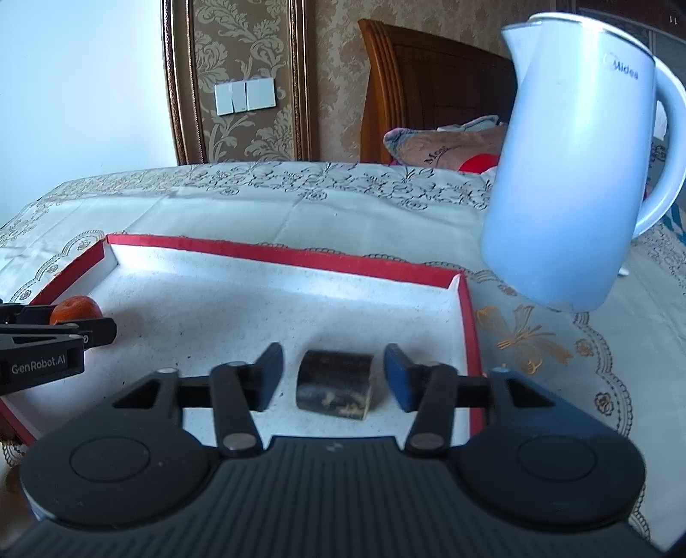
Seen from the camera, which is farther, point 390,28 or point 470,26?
point 470,26

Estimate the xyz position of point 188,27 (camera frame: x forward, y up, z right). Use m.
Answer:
(0.577, 0.624, -0.370)

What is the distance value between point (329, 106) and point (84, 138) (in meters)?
0.792

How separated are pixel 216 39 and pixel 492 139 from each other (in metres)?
0.985

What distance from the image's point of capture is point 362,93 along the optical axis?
1.021 meters

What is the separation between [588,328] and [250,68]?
0.927 metres

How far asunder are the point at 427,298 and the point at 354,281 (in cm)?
5.1

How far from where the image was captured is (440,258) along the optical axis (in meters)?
0.274

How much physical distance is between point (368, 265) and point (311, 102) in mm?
882

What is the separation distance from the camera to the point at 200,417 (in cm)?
14.2

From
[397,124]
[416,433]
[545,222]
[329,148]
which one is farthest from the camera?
[329,148]

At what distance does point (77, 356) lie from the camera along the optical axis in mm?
126

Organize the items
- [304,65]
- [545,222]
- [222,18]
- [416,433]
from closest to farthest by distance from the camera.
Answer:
[416,433] → [545,222] → [222,18] → [304,65]

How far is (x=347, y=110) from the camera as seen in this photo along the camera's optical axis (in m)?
1.024

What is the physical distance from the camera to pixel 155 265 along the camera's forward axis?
10.02 inches

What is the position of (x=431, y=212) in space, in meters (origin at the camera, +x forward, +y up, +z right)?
(0.346, 0.066, 0.110)

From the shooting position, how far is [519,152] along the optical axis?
0.209 meters

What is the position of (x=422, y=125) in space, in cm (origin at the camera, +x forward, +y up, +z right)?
(104.9, 53.2, 32.7)

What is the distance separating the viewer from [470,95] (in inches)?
45.62

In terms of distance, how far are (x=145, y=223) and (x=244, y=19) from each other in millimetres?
695

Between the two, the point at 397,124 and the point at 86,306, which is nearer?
the point at 86,306

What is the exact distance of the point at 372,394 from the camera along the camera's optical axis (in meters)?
0.164

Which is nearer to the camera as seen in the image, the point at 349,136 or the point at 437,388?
the point at 437,388
